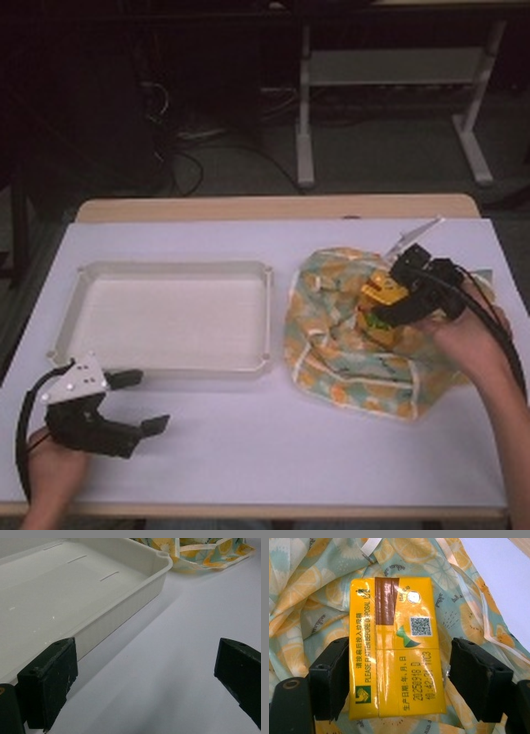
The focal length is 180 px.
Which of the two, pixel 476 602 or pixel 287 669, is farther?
pixel 476 602

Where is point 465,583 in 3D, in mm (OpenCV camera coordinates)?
(65, -53, 183)

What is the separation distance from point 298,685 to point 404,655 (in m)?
0.046

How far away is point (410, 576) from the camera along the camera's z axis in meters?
0.177

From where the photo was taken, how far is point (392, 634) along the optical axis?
0.278 feet

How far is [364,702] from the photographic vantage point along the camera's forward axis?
7.7 centimetres

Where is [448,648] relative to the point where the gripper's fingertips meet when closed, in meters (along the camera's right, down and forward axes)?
(0.047, 0.006, 0.062)

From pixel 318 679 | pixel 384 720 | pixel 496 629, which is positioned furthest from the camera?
pixel 496 629

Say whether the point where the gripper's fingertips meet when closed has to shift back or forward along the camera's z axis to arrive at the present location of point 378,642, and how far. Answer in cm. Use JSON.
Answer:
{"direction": "back", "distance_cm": 3.0}

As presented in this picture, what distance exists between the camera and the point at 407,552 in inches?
7.13

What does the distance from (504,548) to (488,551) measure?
0.081 feet

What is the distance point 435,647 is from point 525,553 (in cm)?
29.6

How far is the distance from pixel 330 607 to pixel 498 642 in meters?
0.164

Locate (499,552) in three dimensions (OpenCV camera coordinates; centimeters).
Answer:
(13.4, -11.3, 25.0)

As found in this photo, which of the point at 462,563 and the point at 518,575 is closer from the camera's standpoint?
the point at 462,563

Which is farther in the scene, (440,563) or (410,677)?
(440,563)

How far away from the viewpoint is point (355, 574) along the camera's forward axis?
16.9cm

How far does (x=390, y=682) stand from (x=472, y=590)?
0.478 ft

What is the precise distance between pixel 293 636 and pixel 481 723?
0.588 ft

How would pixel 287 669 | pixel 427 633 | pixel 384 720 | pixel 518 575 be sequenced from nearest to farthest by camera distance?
pixel 427 633 → pixel 287 669 → pixel 384 720 → pixel 518 575

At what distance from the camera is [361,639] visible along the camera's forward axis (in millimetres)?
83

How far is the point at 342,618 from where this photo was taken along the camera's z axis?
178 mm

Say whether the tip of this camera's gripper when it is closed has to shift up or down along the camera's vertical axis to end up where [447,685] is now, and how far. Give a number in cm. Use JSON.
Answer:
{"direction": "down", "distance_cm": 4.1}

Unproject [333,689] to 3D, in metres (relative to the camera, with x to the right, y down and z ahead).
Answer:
(-0.027, 0.022, 0.069)

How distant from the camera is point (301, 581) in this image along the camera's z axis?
0.134 m

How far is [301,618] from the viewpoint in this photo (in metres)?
0.160

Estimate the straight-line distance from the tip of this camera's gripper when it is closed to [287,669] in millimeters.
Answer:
81
